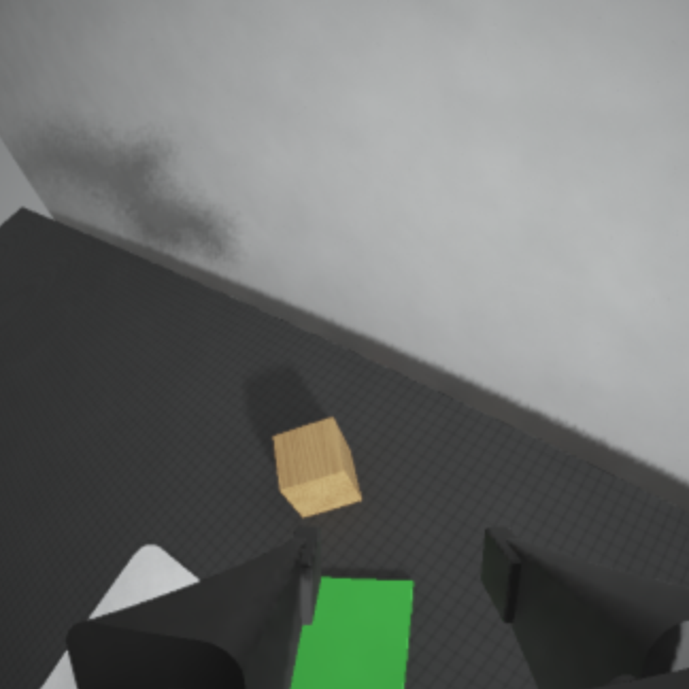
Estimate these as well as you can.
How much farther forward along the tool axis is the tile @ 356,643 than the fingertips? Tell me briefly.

It's 141 millimeters.

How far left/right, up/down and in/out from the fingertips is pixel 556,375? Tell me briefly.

It needs 136 millimeters right, 42 millimeters up and 239 millimeters forward.

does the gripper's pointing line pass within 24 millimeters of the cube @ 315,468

nope

